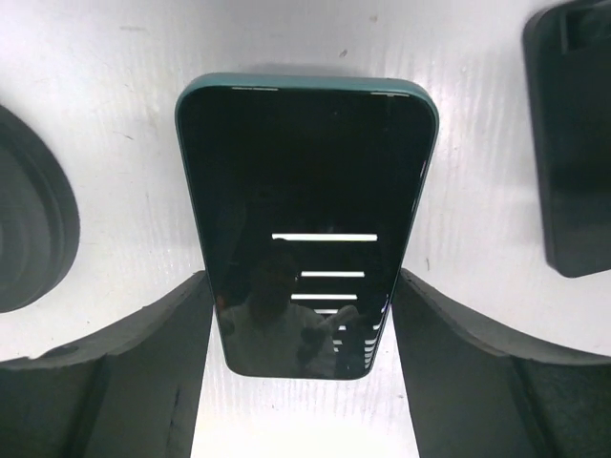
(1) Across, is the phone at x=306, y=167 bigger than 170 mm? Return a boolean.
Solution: False
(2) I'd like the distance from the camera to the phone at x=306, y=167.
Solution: About 0.109 m.
